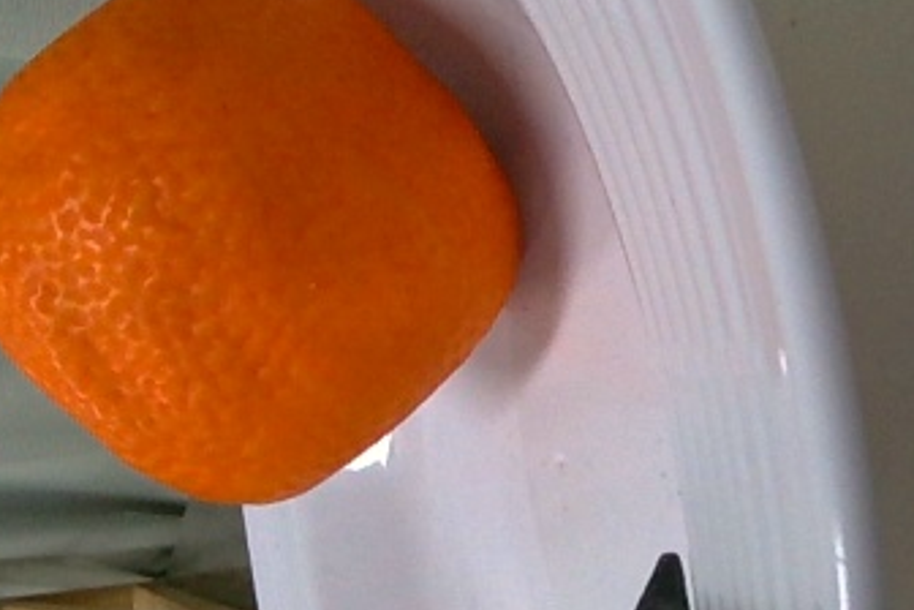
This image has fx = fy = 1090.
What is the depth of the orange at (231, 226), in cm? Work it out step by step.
True size ≈ 6.3 cm
Endpoints: (48, 43), (414, 409)
Size in pixels = √((414 - 48)² + (409 - 43)²) = 518 px
Distance = focal length · true size / size in pixels = 1090 · 6.3 / 518 = 13.3 cm
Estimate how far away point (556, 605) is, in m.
0.18
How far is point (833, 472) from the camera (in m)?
0.06
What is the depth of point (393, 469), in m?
0.22
